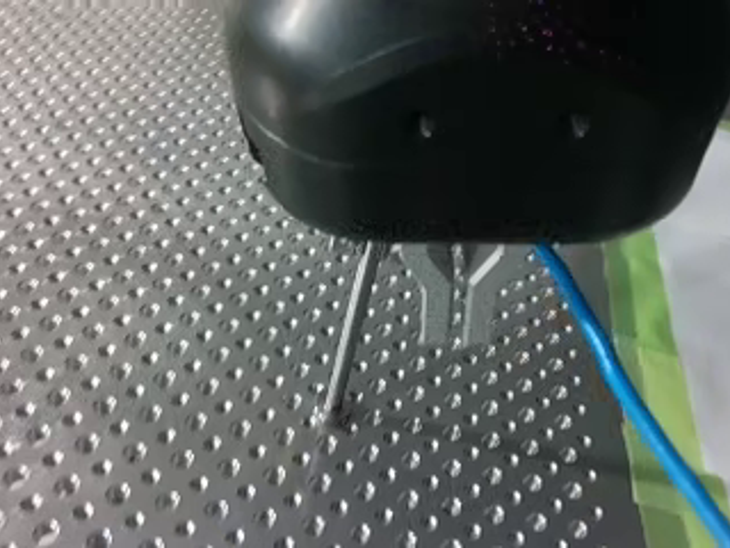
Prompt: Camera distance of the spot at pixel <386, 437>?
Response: about 330 mm

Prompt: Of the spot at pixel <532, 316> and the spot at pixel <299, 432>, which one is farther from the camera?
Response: the spot at pixel <532, 316>

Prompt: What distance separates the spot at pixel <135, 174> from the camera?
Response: about 439 mm

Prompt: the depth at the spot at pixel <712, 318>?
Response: about 452 mm

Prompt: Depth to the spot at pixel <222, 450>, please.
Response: about 309 mm

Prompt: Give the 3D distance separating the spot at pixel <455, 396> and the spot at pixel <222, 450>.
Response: about 120 mm

